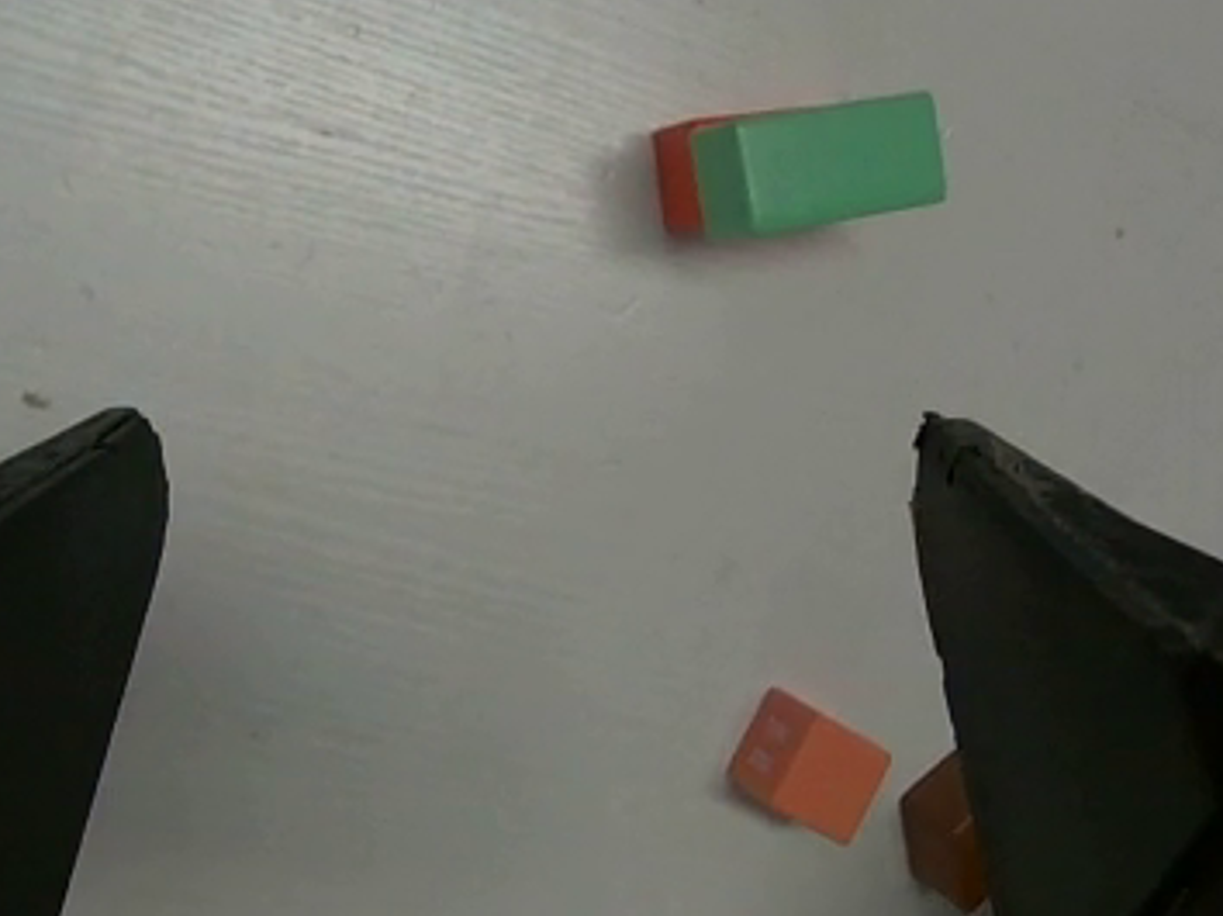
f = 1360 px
Question: Is the orange-brown wooden cube at [934, 807] closer to the image's right edge than to its left edge?
Answer: yes

Question: Should the camera swing right or left to bring the orange cube at [803, 765] toward the centre of the view?
Answer: right

Question: If the photo were mistakenly rotated 180 degrees and then flipped left-to-right, which side of centre would the orange-brown wooden cube at [934, 807] be on, right or left?
Answer: right

